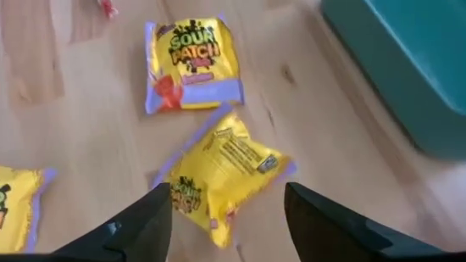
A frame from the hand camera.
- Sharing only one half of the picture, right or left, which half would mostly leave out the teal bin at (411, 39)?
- Left.
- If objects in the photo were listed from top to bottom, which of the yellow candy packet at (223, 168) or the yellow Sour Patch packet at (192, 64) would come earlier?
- The yellow Sour Patch packet.
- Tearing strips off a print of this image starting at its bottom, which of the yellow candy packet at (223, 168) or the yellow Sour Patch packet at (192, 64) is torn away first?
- The yellow candy packet.
